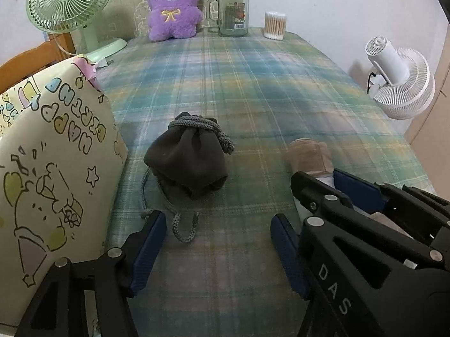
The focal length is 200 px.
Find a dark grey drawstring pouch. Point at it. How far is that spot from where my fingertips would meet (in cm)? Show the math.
Where the fingertips would meet: at (216, 214), depth ≈ 13.1 cm
Dark grey drawstring pouch: at (185, 157), depth ≈ 12.1 cm
Ahead = object depth - fingertip depth = 12.1 - 13.1 = -1.0 cm
Right of the fingertips ≈ -1.9 cm
Down from the fingertips ≈ -3.9 cm
Straight-line distance = √(ahead² + right² + down²) = √((-1.0)² + (-1.9)² + (-3.9)²) = 4.5 cm
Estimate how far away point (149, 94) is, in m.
0.231
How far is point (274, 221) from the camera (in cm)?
10.5
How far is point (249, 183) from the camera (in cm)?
14.4
